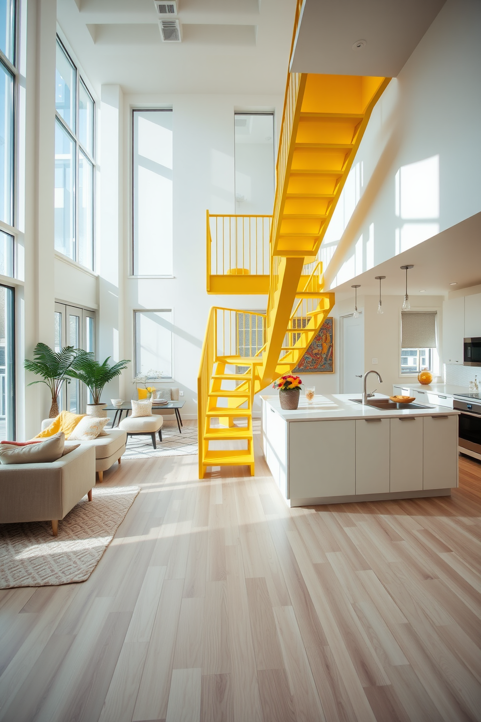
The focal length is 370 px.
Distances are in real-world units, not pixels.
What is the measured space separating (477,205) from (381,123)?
1.80m

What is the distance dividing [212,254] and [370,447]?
212 inches

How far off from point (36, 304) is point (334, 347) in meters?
5.42

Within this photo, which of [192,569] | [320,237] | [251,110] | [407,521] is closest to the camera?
[192,569]

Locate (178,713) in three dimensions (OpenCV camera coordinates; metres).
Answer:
(-0.23, 1.32, 1.40)

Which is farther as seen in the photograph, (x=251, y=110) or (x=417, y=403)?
(x=251, y=110)

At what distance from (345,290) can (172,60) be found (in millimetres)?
5272

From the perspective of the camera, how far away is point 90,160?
7.04m

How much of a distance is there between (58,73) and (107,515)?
22.1 ft

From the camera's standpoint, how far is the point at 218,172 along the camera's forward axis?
7.46 m

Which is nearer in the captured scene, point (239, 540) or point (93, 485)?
point (239, 540)

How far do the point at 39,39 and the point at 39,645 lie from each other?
6.53 m

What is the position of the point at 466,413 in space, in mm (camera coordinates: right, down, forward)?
(2780, 648, 4598)

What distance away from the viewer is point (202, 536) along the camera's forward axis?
277cm

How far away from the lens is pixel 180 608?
6.52ft

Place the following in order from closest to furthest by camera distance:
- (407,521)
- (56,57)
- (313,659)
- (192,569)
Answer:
(313,659), (192,569), (407,521), (56,57)

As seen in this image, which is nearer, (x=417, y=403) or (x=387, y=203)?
(x=387, y=203)

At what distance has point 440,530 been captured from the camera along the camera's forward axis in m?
2.80

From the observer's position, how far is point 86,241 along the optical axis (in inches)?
273

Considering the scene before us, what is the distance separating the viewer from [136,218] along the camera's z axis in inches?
303

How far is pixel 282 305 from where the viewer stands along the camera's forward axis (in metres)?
3.98

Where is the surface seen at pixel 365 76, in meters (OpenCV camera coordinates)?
(0.98, -2.24, 2.94)

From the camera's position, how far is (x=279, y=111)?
7.61m
